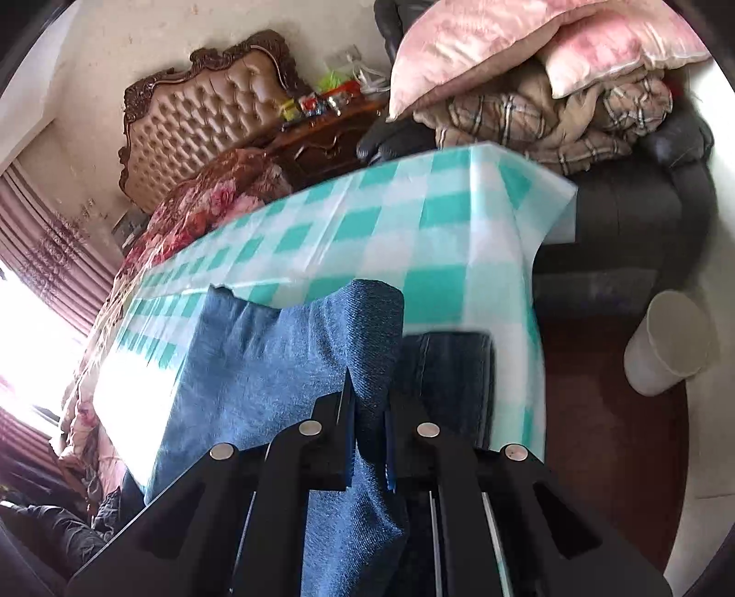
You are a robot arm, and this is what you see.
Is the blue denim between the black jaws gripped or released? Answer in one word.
Gripped
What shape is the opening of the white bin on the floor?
The opening of the white bin is round.
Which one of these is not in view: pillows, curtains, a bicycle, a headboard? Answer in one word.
Bicycle
Find the distance between the point at [413, 220] and the camera. A rough figure will do.
That's 12 inches.
How distant is pixel [408, 69] from the point at [413, 220]? A rough figure will do.
My estimate is 15 inches.
Give the depth of pixel [574, 307] relative to the camera. A rough figure will do.
Pixel [574, 307] sits about 24 inches away.
depth check: pixel [179, 162] vs the tufted brown headboard at [201, 106], which is farther
Probably pixel [179, 162].
